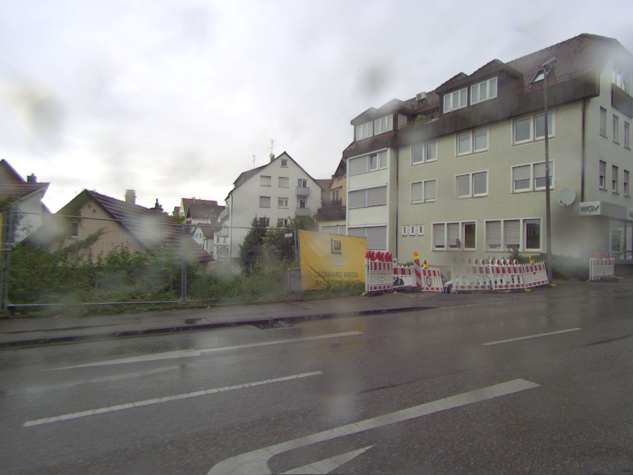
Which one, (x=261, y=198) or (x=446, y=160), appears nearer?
(x=446, y=160)

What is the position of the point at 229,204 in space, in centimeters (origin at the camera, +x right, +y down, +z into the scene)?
(-1180, -437, 5261)

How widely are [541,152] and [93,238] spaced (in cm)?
2310

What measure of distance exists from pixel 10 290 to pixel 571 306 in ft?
77.2

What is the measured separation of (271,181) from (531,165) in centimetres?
3549

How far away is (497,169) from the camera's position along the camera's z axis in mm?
23996

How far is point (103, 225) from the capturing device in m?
16.0

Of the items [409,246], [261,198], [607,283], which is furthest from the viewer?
[261,198]

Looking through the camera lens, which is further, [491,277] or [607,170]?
[607,170]

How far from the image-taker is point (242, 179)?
2015 inches

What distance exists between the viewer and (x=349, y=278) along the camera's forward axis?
526 inches

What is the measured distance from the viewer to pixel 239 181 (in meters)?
51.2

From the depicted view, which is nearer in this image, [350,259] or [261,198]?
[350,259]

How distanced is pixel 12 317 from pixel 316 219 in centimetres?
3729

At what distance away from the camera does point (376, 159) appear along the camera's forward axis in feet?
103

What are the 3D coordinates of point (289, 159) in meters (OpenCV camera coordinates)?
(-3.75, -10.31, 53.58)

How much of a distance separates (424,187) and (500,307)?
13896mm

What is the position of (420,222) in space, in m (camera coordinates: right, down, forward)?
(7.54, -1.05, 28.40)

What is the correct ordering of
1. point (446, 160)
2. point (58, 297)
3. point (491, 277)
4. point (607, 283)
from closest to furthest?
1. point (58, 297)
2. point (491, 277)
3. point (607, 283)
4. point (446, 160)

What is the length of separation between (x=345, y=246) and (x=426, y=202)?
16329mm

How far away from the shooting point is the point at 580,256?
66.6 ft

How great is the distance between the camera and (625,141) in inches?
954

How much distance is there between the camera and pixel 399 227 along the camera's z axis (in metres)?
29.9
